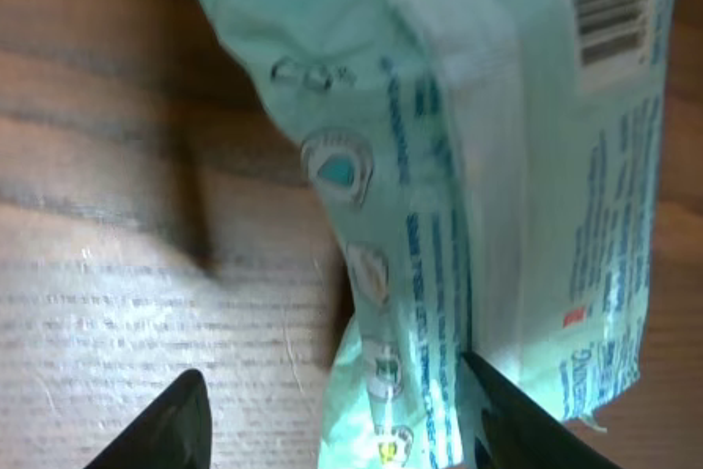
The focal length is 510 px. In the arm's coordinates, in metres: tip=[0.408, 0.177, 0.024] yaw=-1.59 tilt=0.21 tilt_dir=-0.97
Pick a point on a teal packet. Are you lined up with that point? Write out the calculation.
Teal packet: pixel (453, 59)
Where the gripper would land: (295, 325)
Gap right in the image ~ 0.018 m
Gap up in the image ~ 0.061 m
Image right, in the arm's axes = (cos(yaw), sin(yaw)) = (cos(-1.59), sin(-1.59)) = (-0.019, -1.000)
Image up, in the arm's axes = (-sin(yaw), cos(yaw)) = (1.000, -0.019)
Move = gap right * image right + gap up * image up = 0.018 * (-0.019, -1.000) + 0.061 * (1.000, -0.019) = (0.061, -0.019) m
Target = tip + move = (0.408, 0.177) + (0.061, -0.019) = (0.469, 0.158) m
Length of the move = sqrt(0.061**2 + (-0.019)**2) = 0.064 m
Lined up (within 0.02 m)? 0.064 >= 0.02, so no
